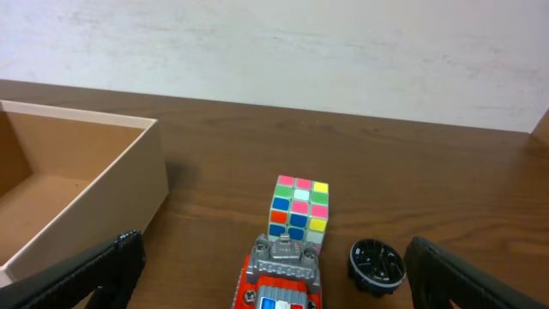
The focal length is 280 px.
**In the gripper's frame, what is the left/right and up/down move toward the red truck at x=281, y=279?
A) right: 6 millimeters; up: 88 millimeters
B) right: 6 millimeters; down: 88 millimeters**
B

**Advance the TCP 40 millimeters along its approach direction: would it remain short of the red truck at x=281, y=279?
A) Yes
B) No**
A

